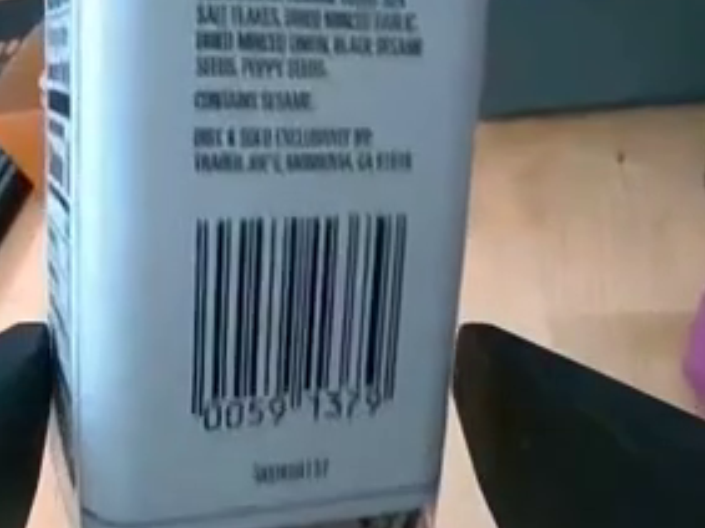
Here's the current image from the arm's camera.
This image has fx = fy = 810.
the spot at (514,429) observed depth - 3.9 in
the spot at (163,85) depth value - 2.9 in
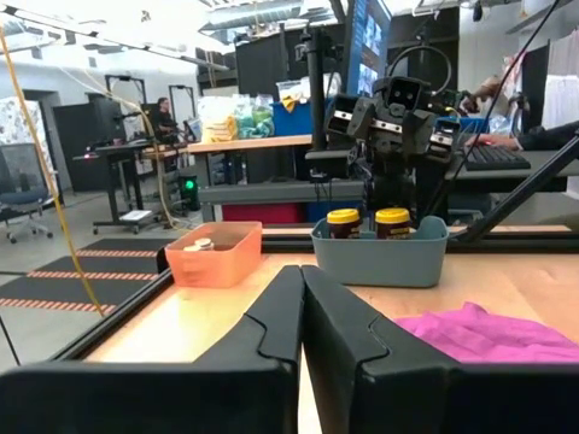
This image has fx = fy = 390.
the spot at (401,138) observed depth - 22.8 in
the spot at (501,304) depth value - 20.9 in
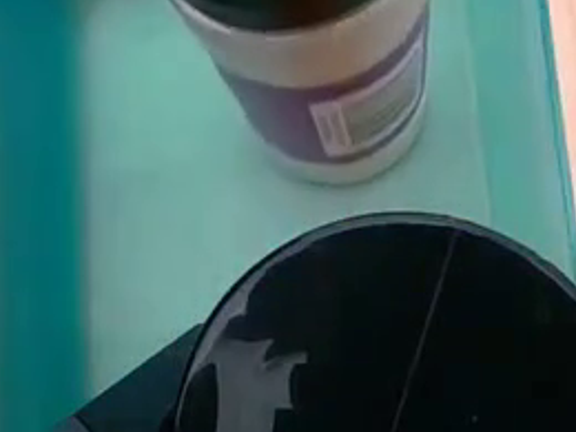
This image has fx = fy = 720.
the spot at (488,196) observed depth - 7.3 in
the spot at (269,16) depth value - 4.2 in
